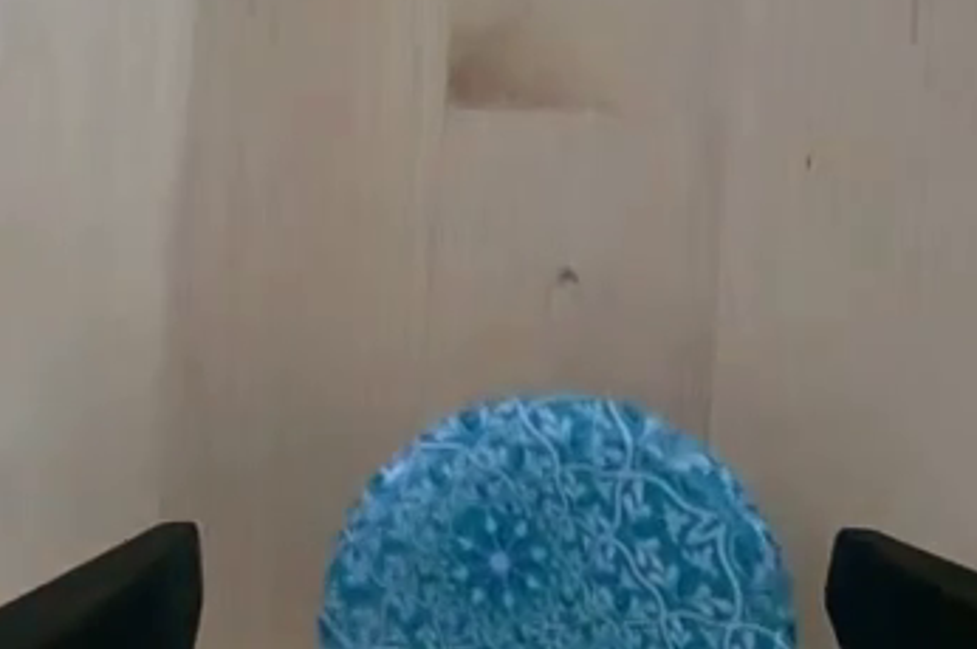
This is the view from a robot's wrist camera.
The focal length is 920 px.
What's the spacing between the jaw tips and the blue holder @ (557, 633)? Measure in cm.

1.3 centimeters

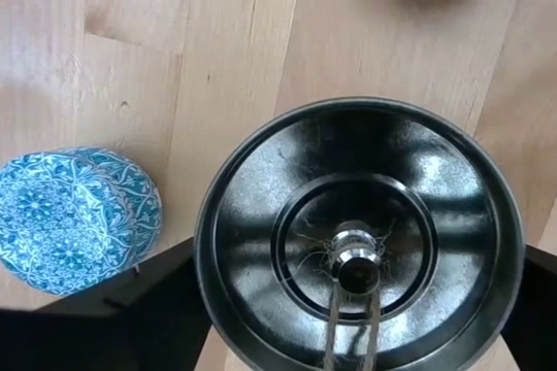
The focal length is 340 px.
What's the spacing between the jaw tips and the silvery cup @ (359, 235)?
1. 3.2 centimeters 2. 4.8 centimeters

1.

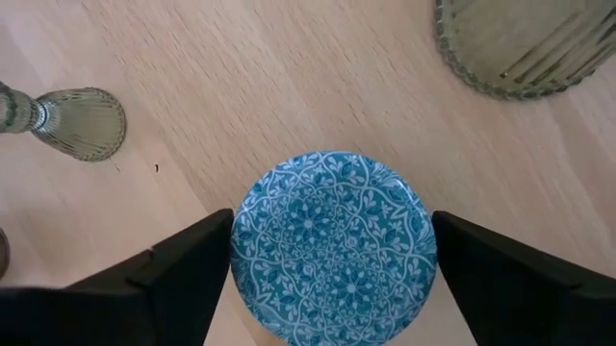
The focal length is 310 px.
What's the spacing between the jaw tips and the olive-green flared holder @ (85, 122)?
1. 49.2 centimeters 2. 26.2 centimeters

2.

